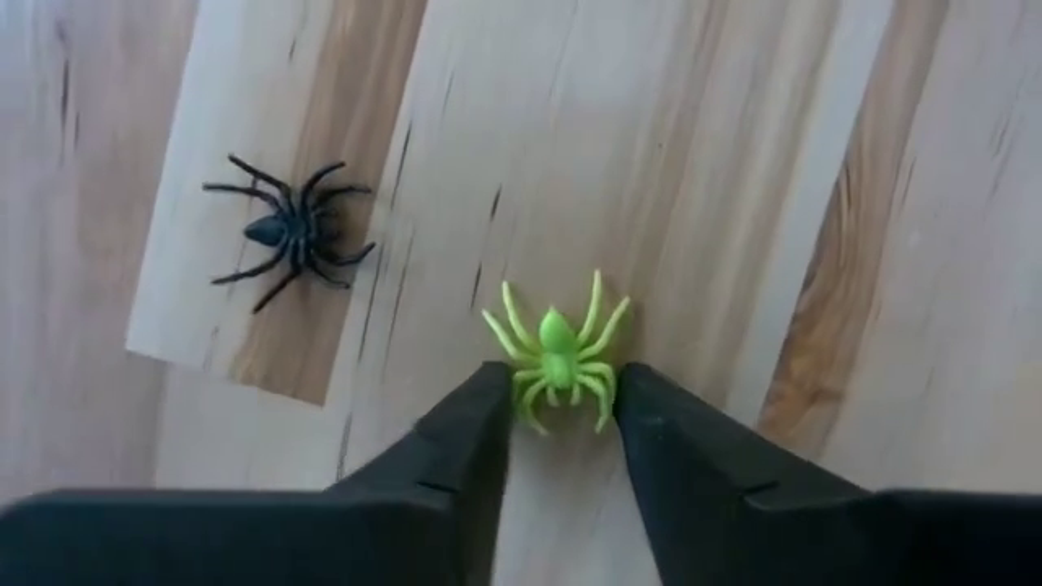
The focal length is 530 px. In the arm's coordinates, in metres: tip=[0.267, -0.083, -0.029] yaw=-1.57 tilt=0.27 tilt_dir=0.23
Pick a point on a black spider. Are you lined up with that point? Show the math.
Black spider: pixel (288, 231)
Going straight down, the gripper lands at: (573, 390)
Gap right in the image: about -0.050 m
Gap up in the image: about 0.032 m
Image right, in the arm's axes = (cos(yaw), sin(yaw)) = (cos(-1.57), sin(-1.57)) = (0.001, -1.000)
Image up, in the arm's axes = (-sin(yaw), cos(yaw)) = (1.000, 0.001)
Move = gap right * image right + gap up * image up = -0.050 * (0.001, -1.000) + 0.032 * (1.000, 0.001) = (0.032, 0.050) m
Target = tip + move = (0.267, -0.083) + (0.032, 0.050) = (0.299, -0.033) m
Distance to move = sqrt(0.032^2 + 0.050^2) = 0.059 m
Lined up (within 0.02 m)? 0.059 >= 0.02, so no
